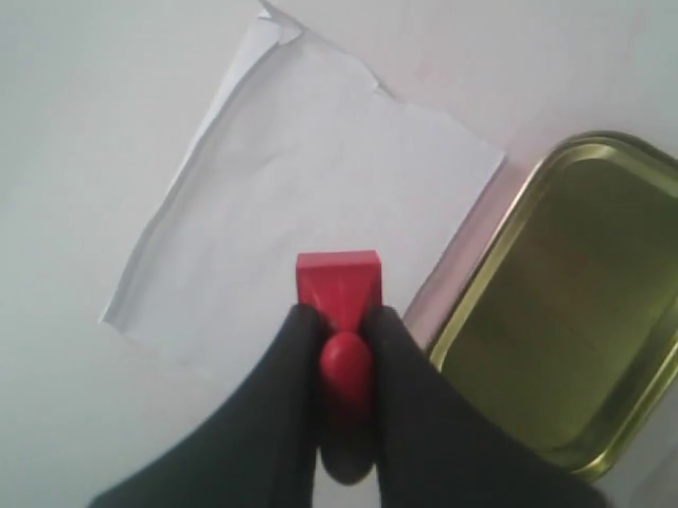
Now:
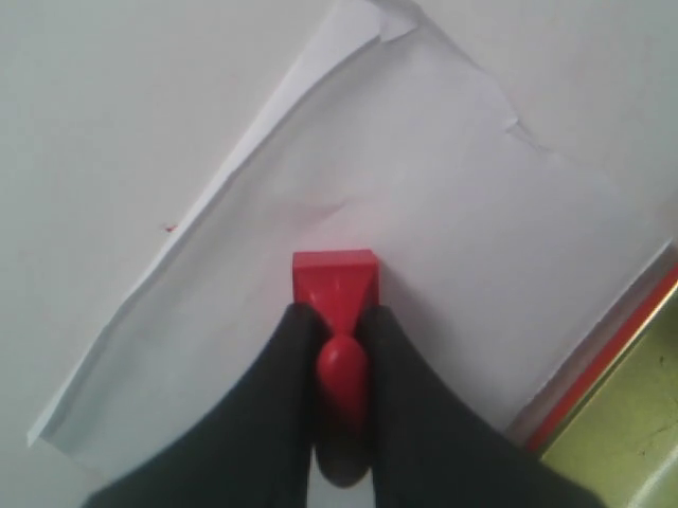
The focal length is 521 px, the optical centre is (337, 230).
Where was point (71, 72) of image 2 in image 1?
[121, 136]
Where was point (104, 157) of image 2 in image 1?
[142, 183]
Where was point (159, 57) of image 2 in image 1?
[170, 121]
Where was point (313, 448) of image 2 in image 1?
on the gripper
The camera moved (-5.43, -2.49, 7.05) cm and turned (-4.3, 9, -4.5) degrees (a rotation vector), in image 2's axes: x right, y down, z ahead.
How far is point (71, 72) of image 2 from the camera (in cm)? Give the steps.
Same point in image 1: (121, 136)
Lens distortion: small
Without the rotation = (121, 136) rotated by (4.3, -9, 4.5) degrees = (23, 63)
Disparity in x = 23 - 71 = -48 px
Pixels from centre = 23 - 337 = -314 px
Depth = (focal length * move right - pixels from centre * move ahead) / disparity = (521 * (-5.43) - (-314) * 7.05) / (-48) = (-2829.03 - (-2213.7)) / (-48) = -615.33 / (-48) = 12.8 cm
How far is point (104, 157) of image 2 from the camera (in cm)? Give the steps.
Same point in image 1: (142, 183)
Lens distortion: small
Without the rotation = (142, 183) rotated by (4.3, -9, 4.5) degrees = (46, 118)
Disparity in x = 46 - 104 = -58 px
Pixels from centre = 46 - 337 = -291 px
Depth = (focal length * move right - pixels from centre * move ahead) / disparity = (521 * (-5.43) - (-291) * 7.05) / (-58) = (-2829.03 - (-2051.55)) / (-58) = -777.48 / (-58) = 13.4 cm
